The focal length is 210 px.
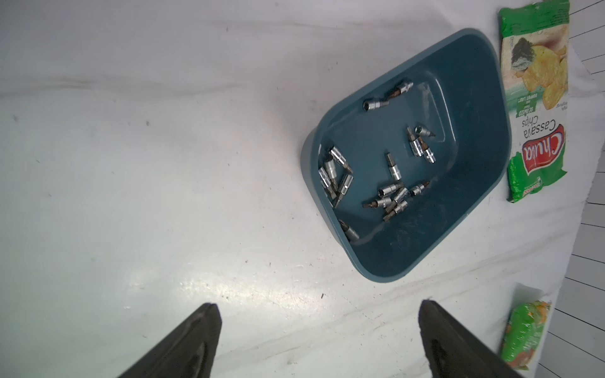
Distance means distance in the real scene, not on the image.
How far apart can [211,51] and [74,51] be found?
0.290 feet

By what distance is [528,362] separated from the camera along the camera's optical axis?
1.691 feet

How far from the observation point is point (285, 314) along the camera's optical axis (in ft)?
0.788

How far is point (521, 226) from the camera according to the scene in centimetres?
43.1

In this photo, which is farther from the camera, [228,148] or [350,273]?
[350,273]

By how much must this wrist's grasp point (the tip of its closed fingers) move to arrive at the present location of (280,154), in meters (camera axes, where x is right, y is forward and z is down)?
(-0.026, 0.118, -0.082)

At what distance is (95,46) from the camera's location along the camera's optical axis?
0.489ft

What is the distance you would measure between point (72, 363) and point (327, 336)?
9.47 inches

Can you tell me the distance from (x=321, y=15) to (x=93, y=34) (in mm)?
185

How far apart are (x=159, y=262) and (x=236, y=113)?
0.458 ft

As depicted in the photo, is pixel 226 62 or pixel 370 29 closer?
pixel 226 62

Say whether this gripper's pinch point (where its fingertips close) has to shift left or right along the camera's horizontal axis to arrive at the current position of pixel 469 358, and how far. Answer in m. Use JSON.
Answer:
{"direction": "right", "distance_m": 0.048}

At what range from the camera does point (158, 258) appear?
183 millimetres

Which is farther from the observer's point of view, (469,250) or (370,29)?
(469,250)

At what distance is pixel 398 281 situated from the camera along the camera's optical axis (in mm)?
307

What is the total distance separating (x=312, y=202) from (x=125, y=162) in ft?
0.546

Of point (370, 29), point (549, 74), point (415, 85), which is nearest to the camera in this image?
point (370, 29)

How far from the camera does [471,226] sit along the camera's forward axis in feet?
1.185

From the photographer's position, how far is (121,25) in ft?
0.502

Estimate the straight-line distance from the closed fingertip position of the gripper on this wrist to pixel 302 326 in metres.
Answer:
0.188

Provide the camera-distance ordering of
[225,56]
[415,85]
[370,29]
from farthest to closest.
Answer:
[415,85] > [370,29] > [225,56]

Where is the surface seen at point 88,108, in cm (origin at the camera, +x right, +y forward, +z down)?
(-15.7, 15.2, -5.4)

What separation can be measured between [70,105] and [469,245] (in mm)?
518

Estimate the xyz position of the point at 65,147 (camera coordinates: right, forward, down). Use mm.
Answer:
(-172, 150, -27)

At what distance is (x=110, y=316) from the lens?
174 mm

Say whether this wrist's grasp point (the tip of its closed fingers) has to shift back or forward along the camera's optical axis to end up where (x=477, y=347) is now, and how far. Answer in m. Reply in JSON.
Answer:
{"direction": "back", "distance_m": 0.030}

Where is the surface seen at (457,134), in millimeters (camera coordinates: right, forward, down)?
(212, 298, -71)
